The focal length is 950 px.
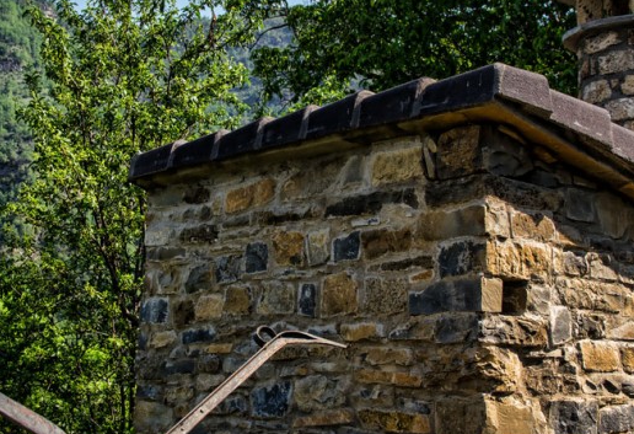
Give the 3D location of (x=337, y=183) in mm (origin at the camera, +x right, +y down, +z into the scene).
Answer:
(96, -156, 4439)

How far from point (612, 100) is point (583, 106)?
319cm

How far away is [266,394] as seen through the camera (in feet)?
15.3

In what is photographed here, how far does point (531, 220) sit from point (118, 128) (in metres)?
8.45

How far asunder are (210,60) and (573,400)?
382 inches

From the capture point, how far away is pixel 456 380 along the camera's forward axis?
3785 mm

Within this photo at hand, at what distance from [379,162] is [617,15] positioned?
375 centimetres

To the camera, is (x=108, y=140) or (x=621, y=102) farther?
(x=108, y=140)

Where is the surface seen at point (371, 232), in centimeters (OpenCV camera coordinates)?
(24, 7, 422)

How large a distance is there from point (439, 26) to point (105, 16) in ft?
14.9

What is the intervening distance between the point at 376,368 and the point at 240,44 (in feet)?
33.6

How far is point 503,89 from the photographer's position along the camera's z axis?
363 centimetres

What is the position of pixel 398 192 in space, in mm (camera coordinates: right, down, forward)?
(357, -107, 4117)

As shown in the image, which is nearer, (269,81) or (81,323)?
(81,323)

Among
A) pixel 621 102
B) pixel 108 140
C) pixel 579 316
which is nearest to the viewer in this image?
pixel 579 316

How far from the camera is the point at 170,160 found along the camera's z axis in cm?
534

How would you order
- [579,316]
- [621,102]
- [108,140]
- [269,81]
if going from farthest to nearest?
[269,81] > [108,140] > [621,102] > [579,316]

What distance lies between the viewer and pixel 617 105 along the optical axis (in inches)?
275

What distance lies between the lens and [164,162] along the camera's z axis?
5.40 meters

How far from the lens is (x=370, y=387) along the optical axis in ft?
13.6

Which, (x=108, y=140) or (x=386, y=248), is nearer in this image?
(x=386, y=248)

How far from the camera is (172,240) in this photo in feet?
18.0

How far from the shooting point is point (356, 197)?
4.31 meters
